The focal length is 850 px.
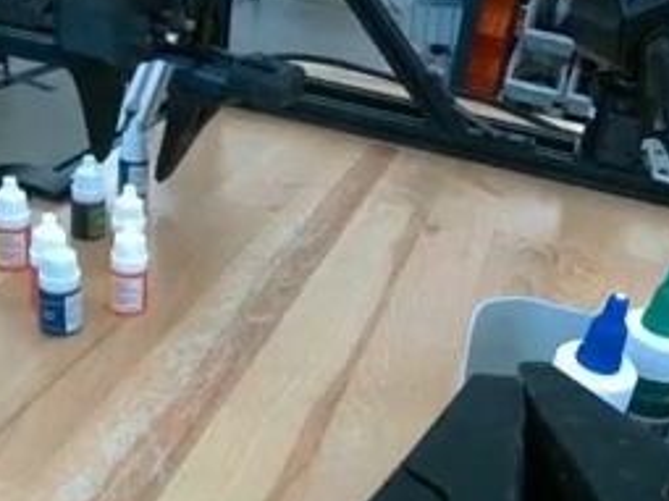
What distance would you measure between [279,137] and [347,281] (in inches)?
9.02

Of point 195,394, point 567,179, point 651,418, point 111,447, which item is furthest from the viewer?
point 567,179

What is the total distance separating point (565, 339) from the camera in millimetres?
339

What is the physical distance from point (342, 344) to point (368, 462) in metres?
0.088

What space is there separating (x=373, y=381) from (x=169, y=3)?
222 mm

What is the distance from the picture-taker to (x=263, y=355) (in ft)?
1.394

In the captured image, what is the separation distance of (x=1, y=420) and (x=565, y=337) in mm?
232

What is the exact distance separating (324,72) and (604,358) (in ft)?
1.962

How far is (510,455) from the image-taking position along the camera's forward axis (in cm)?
7.7

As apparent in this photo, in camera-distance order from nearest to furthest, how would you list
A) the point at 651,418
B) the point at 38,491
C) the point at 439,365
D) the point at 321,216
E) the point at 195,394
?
the point at 651,418, the point at 38,491, the point at 195,394, the point at 439,365, the point at 321,216

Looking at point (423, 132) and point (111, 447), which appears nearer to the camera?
point (111, 447)

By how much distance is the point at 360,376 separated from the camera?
41.8 centimetres

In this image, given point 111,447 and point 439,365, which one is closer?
point 111,447

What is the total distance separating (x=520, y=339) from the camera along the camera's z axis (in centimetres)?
34.2

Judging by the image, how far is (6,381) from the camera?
1.265 ft

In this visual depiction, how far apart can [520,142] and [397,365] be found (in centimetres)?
33.3

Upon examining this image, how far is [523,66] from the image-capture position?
91.05 inches

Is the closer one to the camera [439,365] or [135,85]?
[439,365]

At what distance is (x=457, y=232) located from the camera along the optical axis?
1.899 ft

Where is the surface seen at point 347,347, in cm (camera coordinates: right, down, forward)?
(0.8, 5.0, 43.8)

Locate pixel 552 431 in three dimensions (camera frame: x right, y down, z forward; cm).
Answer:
(2.2, 1.8, 8.2)

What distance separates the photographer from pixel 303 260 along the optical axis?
51.6 centimetres

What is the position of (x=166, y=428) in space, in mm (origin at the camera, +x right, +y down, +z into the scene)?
(-69, 75, 368)
